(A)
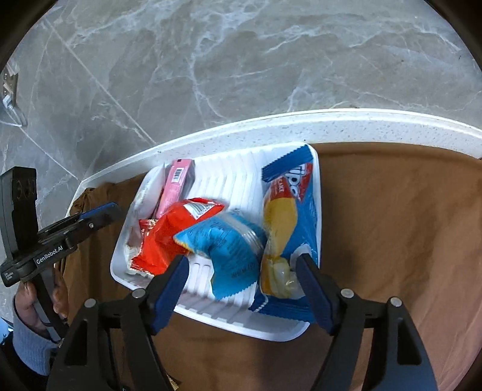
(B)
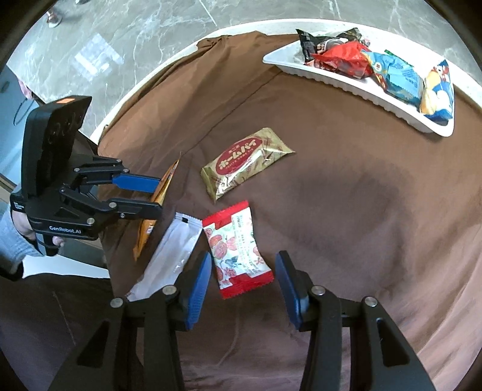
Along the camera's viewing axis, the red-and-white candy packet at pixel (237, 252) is 5.6 in out.
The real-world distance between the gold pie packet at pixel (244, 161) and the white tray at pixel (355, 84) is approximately 6.0 in.
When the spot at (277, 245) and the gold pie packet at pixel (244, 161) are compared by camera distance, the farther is the gold pie packet at pixel (244, 161).
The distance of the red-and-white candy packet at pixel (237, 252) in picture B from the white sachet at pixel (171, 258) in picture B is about 2.6 in.
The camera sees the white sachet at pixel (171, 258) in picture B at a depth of 6.2 in.
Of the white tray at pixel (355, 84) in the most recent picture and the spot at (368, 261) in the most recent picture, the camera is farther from the white tray at pixel (355, 84) in the most recent picture.
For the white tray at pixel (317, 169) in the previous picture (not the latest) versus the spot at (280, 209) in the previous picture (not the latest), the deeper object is the white tray at pixel (317, 169) in the previous picture (not the latest).
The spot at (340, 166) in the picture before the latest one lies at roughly 7.3 in from the camera.
